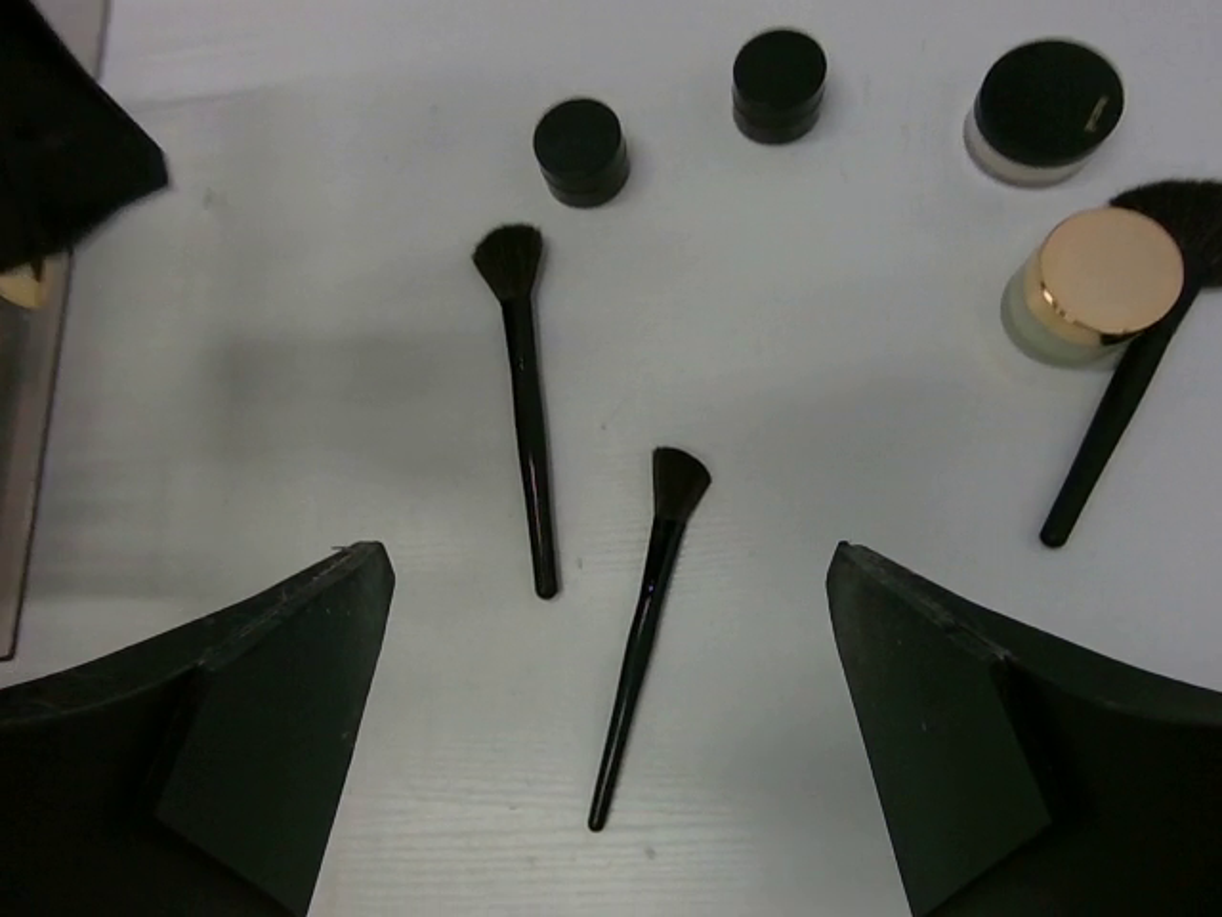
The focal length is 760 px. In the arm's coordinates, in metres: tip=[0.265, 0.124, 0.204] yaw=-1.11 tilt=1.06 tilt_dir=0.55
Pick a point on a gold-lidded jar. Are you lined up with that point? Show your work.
Gold-lidded jar: at (1104, 276)
Where the gripper would land if lowered straight down: (678, 588)
Offset right in the image ≈ 0.178 m
Offset up in the image ≈ 0.123 m
Image right, in the arm's axes = (cos(yaw), sin(yaw)) = (cos(-1.11), sin(-1.11)) = (0.445, -0.896)
Image up, in the arm's axes = (-sin(yaw), cos(yaw)) = (0.896, 0.445)
Move = offset right × image right + offset up × image up = 0.178 × (0.445, -0.896) + 0.123 × (0.896, 0.445) = (0.189, -0.105) m
New position = tip + move = (0.265, 0.124) + (0.189, -0.105) = (0.454, 0.019) m
Distance to move = √(0.189² + (-0.105)²) = 0.216 m
Lined up (within 0.02 m)? 0.216 ≥ 0.02, so no
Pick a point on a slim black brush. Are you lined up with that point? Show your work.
Slim black brush: at (506, 256)
Where the gripper would land if lowered straight down: (678, 588)
Offset right in the image ≈ -0.085 m
Offset up in the image ≈ 0.167 m
Image right, in the arm's axes = (cos(yaw), sin(yaw)) = (cos(-1.11), sin(-1.11)) = (0.445, -0.896)
Image up, in the arm's axes = (-sin(yaw), cos(yaw)) = (0.896, 0.445)
Move = offset right × image right + offset up × image up = -0.085 × (0.445, -0.896) + 0.167 × (0.896, 0.445) = (0.112, 0.150) m
New position = tip + move = (0.265, 0.124) + (0.112, 0.150) = (0.377, 0.274) m
Distance to move = √(0.112² + 0.150²) = 0.187 m
Lined up (within 0.02 m)? 0.187 ≥ 0.02, so no
